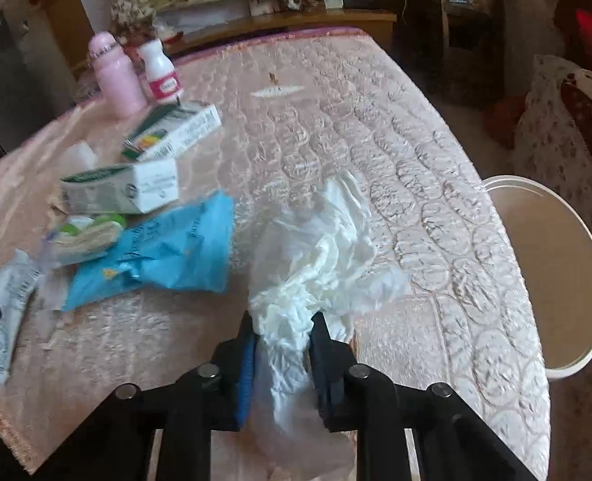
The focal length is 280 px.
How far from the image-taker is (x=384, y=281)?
0.402 feet

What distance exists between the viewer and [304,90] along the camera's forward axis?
0.982 ft

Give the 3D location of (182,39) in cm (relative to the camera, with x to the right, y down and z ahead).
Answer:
(-61.2, -114.2, 113.3)

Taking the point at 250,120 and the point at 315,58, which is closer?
the point at 250,120

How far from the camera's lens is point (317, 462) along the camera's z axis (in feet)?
0.261

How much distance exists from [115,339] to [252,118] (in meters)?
0.247

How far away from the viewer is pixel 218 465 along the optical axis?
9.5cm

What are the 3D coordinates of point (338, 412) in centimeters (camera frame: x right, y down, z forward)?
(1.2, 4.7, 6.5)

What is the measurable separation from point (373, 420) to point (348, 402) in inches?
0.55

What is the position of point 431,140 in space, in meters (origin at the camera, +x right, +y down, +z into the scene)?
(0.123, -0.090, 0.214)

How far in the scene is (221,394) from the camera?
0.070 meters

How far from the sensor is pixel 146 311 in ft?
0.497

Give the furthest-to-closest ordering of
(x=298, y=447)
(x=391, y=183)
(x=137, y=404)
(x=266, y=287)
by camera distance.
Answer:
(x=391, y=183)
(x=266, y=287)
(x=298, y=447)
(x=137, y=404)

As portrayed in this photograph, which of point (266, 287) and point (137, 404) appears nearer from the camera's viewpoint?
point (137, 404)

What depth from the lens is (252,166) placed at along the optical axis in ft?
0.721

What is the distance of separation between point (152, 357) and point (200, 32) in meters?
1.665

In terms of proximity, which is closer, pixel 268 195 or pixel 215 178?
pixel 268 195

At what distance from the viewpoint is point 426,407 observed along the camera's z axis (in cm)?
6.3

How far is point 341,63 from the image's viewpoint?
35.4 cm

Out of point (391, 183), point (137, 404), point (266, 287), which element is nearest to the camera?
point (137, 404)

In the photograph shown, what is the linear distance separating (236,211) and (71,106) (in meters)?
2.379

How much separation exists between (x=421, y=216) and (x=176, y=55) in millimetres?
1559

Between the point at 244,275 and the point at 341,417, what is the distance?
0.108 meters
